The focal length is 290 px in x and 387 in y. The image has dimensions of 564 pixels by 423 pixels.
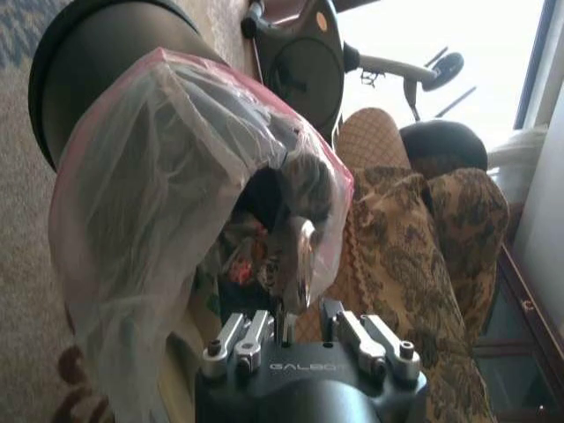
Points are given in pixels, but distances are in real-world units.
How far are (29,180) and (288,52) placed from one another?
1510mm

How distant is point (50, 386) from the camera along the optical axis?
0.420 m

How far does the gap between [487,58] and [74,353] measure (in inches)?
129.71

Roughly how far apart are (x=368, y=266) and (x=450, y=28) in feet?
8.692

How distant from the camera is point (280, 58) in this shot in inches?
67.65

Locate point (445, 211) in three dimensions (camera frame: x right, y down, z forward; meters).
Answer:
(0.446, -0.006, 0.793)

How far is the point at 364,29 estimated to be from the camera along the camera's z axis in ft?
8.231

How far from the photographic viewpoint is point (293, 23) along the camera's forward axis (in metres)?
1.673

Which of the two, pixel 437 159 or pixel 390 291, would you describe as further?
pixel 437 159

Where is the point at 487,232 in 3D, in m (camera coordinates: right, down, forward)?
(0.579, 0.039, 0.813)

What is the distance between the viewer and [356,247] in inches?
23.50

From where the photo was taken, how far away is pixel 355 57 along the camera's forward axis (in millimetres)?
1699

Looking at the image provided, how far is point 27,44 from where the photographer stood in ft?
1.406

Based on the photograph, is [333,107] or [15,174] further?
[333,107]

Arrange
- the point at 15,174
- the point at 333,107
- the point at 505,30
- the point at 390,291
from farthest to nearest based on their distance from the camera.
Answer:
the point at 505,30
the point at 333,107
the point at 390,291
the point at 15,174

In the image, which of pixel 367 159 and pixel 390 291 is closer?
pixel 390 291

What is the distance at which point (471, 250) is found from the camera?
81.8 cm

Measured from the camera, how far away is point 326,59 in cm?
171.2

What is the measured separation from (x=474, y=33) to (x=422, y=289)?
2.761 metres

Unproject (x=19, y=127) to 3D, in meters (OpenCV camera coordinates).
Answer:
(-0.376, -0.092, 0.407)

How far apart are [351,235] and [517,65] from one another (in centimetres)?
299.6

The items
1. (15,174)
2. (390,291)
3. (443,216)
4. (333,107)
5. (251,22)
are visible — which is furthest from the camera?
(333,107)

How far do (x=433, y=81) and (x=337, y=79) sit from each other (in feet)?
1.983
